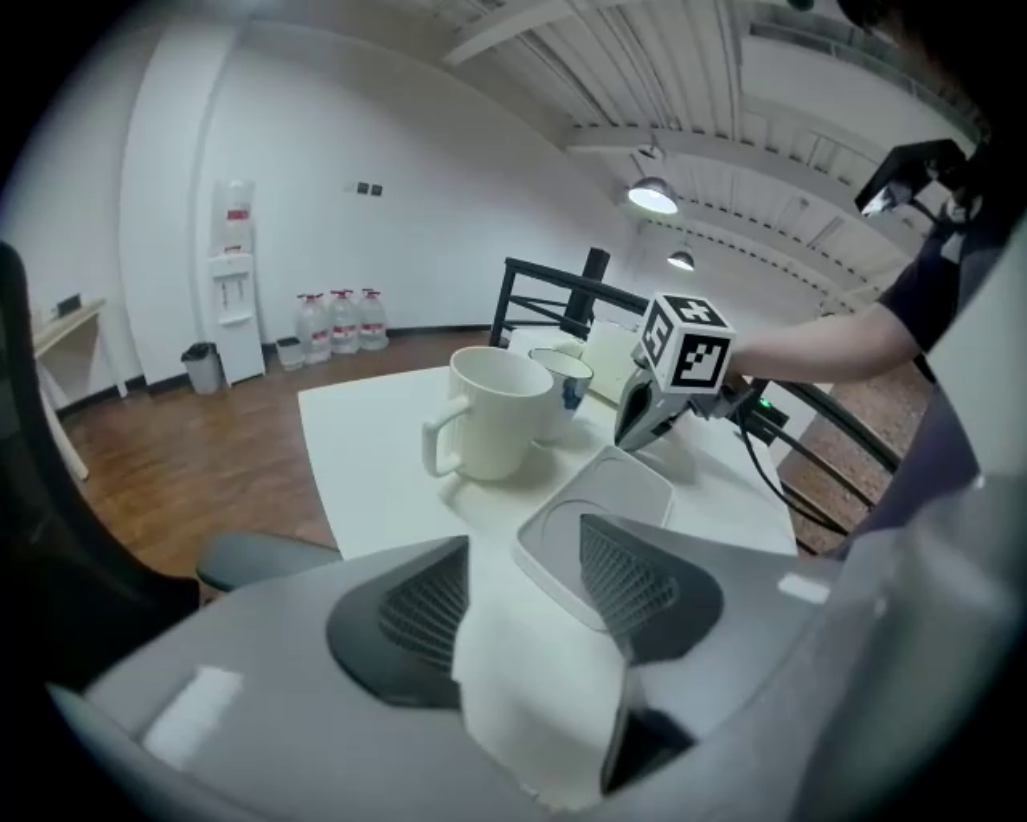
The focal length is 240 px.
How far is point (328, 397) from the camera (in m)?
0.228
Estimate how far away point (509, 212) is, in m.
2.018
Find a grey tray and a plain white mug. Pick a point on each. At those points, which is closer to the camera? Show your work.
Grey tray: pixel (615, 484), depth ≈ 22.2 cm
Plain white mug: pixel (487, 429), depth ≈ 17.2 cm
Compare the depths: 17.2 < 22.2
Answer: plain white mug
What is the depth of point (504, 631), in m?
0.111
